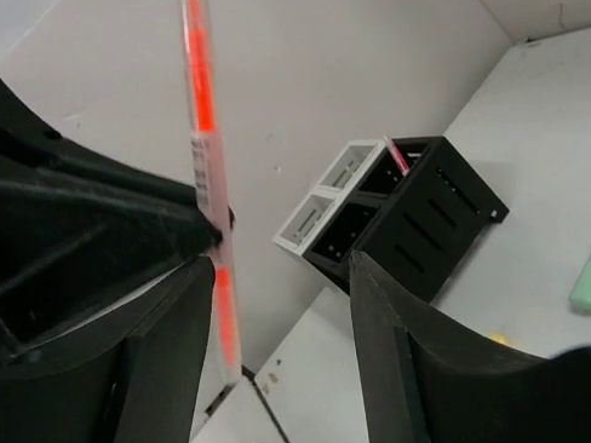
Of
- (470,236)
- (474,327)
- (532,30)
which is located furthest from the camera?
(532,30)

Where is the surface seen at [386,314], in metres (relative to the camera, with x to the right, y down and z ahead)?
(0.018, 0.018, 0.093)

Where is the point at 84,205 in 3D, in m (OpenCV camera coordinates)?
(-0.070, -0.005, 0.158)

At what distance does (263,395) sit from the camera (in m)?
0.688

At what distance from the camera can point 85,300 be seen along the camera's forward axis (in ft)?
0.567

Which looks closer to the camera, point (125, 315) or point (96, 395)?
point (96, 395)

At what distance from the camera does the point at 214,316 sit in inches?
6.86

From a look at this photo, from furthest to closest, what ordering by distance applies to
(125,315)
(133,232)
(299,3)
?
(299,3)
(133,232)
(125,315)

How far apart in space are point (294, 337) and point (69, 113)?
453 millimetres

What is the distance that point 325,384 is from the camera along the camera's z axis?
602mm

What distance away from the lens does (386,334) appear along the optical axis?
0.282ft

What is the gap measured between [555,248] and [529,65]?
380 mm

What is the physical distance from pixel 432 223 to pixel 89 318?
40.9 cm

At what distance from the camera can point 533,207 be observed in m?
0.527

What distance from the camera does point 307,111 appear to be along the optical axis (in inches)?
29.36

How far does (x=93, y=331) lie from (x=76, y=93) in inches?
25.50

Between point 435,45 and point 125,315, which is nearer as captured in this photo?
point 125,315

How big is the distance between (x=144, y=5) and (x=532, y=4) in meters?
0.599

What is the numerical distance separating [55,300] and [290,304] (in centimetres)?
61.7

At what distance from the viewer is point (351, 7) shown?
745mm

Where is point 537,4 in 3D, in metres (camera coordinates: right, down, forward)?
(0.383, -0.345, 0.736)

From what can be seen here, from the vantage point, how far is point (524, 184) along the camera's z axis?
561 millimetres

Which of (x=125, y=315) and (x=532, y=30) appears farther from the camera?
(x=532, y=30)
